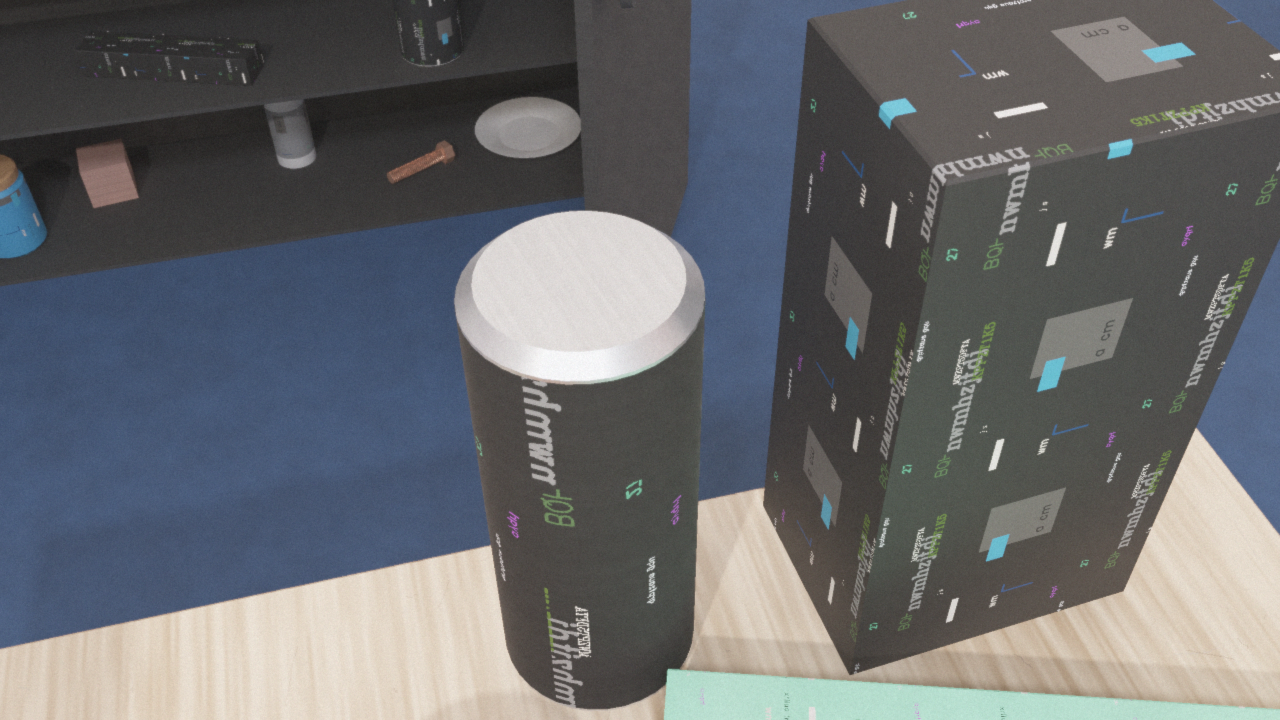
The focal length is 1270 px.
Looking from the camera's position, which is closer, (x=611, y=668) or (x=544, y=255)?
(x=544, y=255)

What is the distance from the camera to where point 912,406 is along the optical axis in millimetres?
274

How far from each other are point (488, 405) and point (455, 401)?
111.5cm

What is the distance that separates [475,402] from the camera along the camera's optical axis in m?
0.273

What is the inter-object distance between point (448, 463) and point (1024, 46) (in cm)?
109.1

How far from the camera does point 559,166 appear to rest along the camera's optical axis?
1.660 m

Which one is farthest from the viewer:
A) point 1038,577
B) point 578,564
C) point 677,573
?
point 1038,577

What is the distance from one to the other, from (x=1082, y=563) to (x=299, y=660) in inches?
8.61

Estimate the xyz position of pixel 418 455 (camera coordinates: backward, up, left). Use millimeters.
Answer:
(-1314, -99, 230)

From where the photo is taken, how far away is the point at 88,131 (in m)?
1.671

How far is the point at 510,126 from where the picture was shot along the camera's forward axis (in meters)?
1.720

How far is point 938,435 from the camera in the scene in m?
0.285

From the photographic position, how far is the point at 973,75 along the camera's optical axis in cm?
25.6

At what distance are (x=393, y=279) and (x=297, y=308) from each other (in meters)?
0.116

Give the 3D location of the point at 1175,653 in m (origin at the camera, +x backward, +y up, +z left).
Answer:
(-0.354, -0.082, -0.149)

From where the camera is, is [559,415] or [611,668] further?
[611,668]

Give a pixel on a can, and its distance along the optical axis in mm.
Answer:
(588, 448), 264 mm

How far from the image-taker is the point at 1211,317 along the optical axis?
11.31 inches
